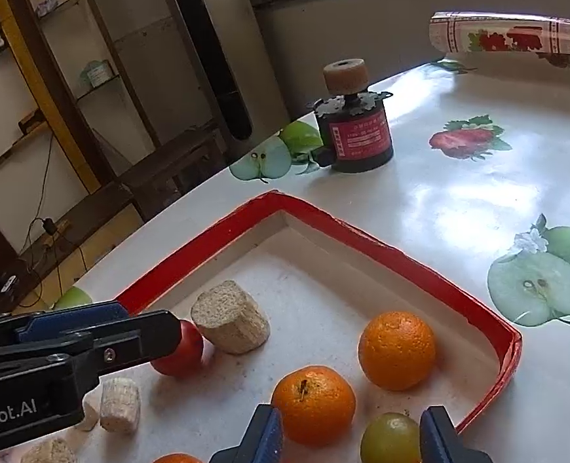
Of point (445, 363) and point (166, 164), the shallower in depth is point (445, 363).
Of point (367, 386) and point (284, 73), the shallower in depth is point (367, 386).
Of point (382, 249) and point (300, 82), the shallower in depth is point (382, 249).
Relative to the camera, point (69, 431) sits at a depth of 214 mm.
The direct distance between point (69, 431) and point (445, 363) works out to 234 mm.
